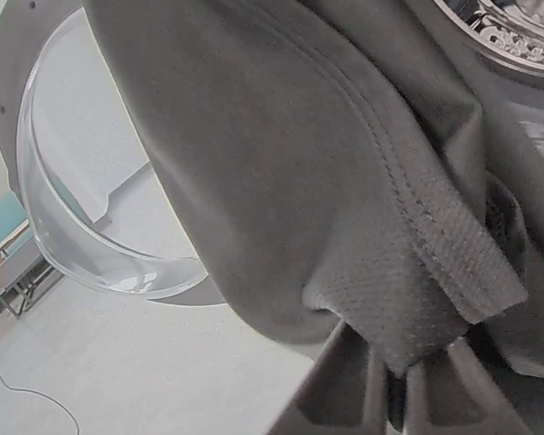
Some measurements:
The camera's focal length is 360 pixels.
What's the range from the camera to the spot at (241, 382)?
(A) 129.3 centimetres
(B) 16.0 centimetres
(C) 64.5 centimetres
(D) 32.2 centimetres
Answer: (C)
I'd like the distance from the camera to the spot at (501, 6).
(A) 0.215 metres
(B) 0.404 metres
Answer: (B)
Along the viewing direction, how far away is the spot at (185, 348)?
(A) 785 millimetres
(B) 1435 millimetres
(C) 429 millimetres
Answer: (A)
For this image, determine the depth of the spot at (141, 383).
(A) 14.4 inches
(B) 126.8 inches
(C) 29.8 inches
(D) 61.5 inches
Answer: (C)
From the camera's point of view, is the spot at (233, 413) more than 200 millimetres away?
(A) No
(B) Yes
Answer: (B)
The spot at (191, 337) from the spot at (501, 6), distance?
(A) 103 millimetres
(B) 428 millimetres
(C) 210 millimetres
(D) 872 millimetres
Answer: (D)
